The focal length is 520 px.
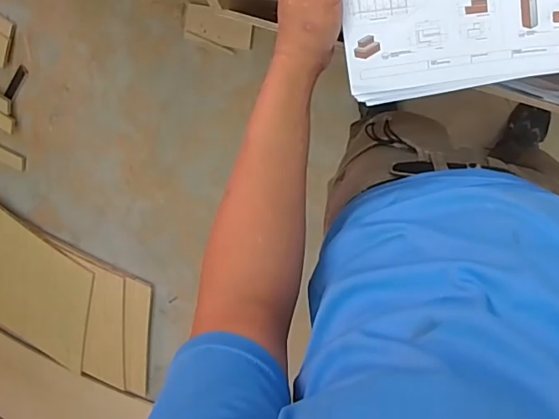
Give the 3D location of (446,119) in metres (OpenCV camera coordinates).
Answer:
(0.463, -0.250, 1.365)

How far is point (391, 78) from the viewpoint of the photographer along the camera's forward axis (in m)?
0.471

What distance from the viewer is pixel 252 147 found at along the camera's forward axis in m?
0.452

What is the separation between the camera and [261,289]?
16.54 inches

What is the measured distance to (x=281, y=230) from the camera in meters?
0.441

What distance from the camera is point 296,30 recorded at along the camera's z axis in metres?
0.430

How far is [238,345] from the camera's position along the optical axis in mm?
359

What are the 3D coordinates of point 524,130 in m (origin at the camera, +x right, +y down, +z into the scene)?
(0.623, -0.193, 1.200)

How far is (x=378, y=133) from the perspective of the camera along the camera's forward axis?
61.8 centimetres

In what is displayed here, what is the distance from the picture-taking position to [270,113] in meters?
0.446

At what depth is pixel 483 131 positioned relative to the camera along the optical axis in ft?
4.189

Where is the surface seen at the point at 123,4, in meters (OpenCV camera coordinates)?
(-0.487, -0.556, 1.382)
